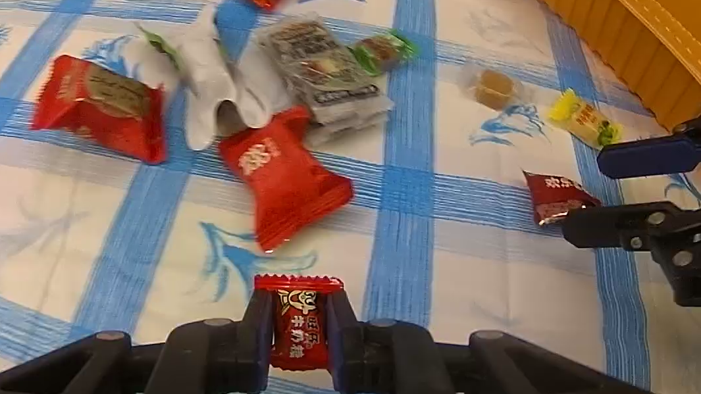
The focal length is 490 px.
### Not the length, the width: how wide is the small red candy seen at (83,98) (cm)? Digits only.
3.5

### checking depth order, the small red candy seen at (83,98) or the dark red packet seen at (299,336) nearer the camera?
dark red packet

